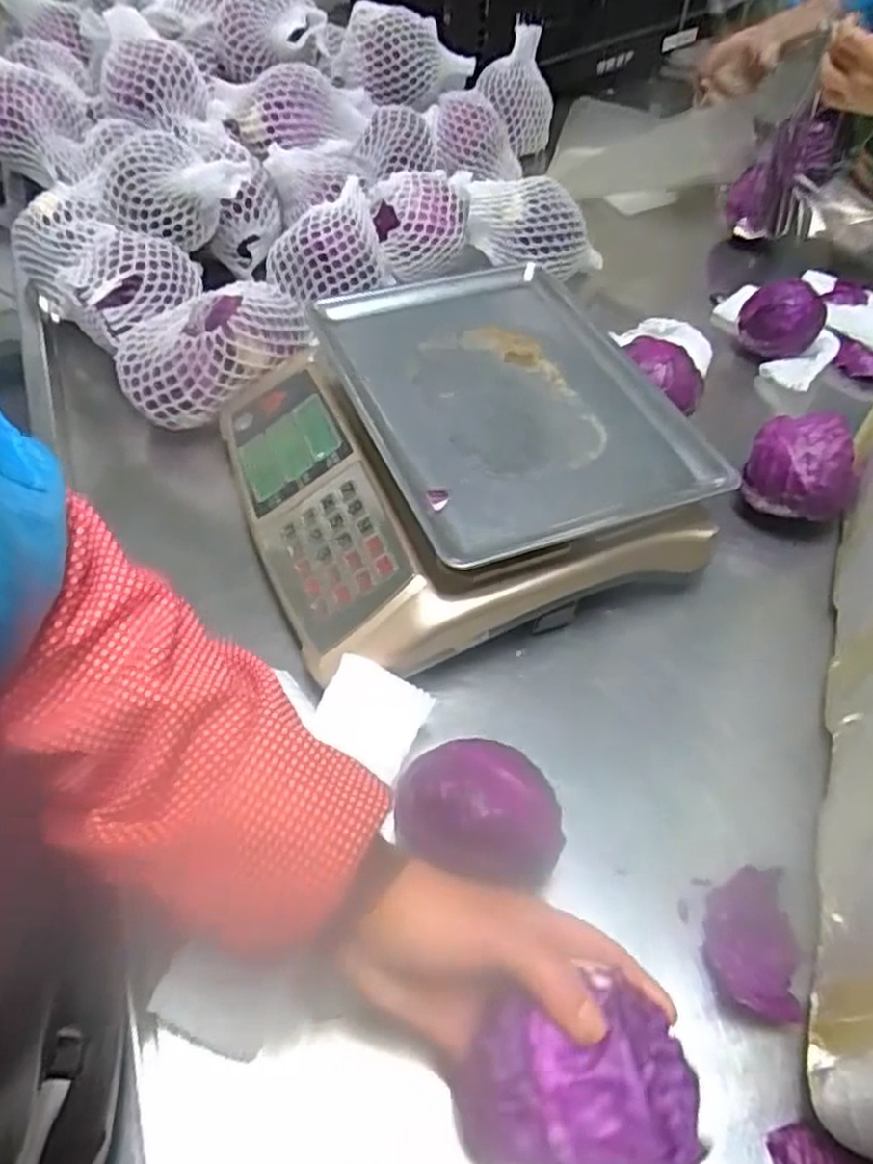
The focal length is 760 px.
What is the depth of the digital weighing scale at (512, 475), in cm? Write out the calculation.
Endpoints: (270, 587), (699, 429)
True size ≈ 39.5 cm
Size in the image = √((699 - 270)² + (587 - 429)²) = 457 px
Depth = focal length · true size / size in the image = 760 · 39.5 / 457 = 65.7 cm
